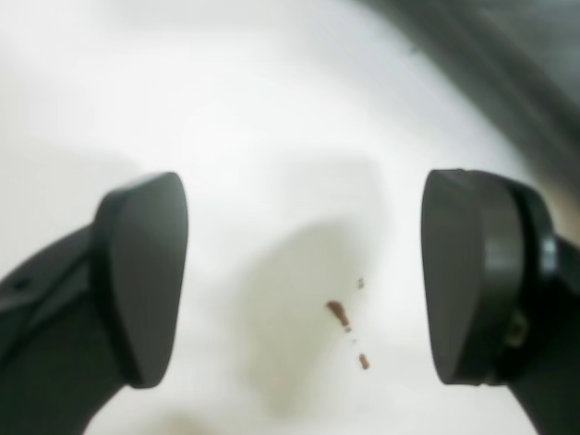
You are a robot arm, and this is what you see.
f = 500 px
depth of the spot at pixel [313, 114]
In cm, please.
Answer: I'd estimate 15.0 cm.
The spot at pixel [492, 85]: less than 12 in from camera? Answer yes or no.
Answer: yes
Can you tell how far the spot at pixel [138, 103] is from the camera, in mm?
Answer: Somewhere near 165 mm.
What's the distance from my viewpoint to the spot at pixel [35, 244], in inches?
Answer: Depth: 7.2 in.
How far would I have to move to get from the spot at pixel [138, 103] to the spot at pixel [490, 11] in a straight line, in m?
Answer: Around 0.108 m, point to point.
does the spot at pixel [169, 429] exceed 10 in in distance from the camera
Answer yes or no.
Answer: no
